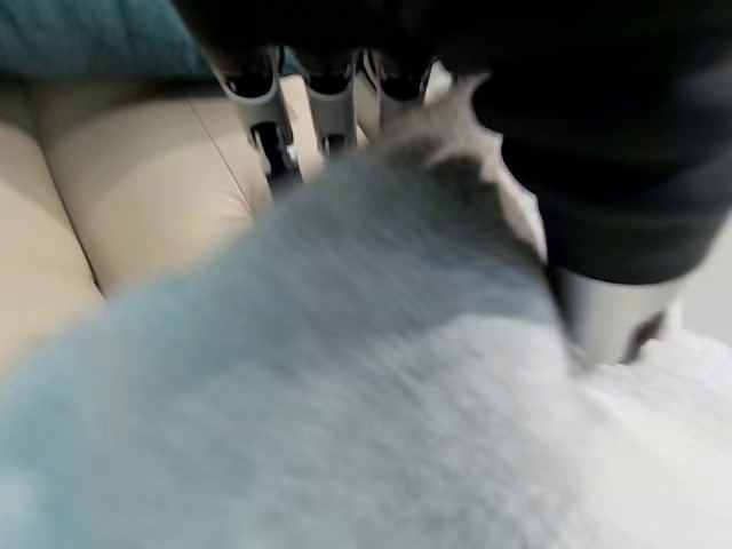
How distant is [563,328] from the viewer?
93 mm

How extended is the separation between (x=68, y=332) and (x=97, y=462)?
0.040 metres

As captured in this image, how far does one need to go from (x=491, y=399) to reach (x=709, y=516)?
0.078 meters

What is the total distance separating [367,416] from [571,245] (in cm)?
5.9

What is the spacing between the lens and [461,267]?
0.094m

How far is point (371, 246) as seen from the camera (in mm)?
98

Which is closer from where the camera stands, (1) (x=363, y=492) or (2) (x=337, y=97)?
(1) (x=363, y=492)

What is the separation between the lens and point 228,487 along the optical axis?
0.090 meters

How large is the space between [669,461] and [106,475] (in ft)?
0.511

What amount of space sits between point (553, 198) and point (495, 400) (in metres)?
0.044

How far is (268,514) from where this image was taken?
85 millimetres

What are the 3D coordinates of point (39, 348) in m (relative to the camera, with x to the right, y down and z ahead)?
(-0.106, 0.017, 0.113)

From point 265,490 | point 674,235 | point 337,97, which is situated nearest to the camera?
point 674,235

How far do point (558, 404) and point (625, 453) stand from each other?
24 millimetres

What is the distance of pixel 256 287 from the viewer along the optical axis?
98mm

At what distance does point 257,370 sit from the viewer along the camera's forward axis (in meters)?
0.094

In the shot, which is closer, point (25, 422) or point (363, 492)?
point (363, 492)

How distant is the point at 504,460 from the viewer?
75mm

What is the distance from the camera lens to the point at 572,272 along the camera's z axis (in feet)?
0.271

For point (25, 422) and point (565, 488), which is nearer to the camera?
point (565, 488)

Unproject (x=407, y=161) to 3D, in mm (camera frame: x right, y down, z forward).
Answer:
(10, -38, 101)

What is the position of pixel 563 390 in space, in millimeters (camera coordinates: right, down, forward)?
(45, 23, 86)

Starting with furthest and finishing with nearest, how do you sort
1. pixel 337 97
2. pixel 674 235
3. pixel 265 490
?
pixel 337 97 > pixel 265 490 > pixel 674 235
